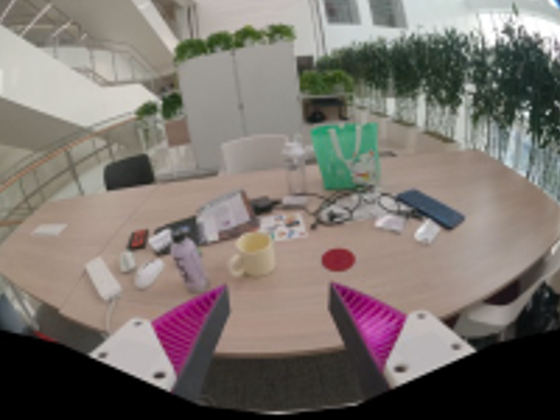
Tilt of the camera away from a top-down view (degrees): 61
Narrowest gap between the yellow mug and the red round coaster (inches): 5.0
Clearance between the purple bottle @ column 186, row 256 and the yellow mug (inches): 2.4
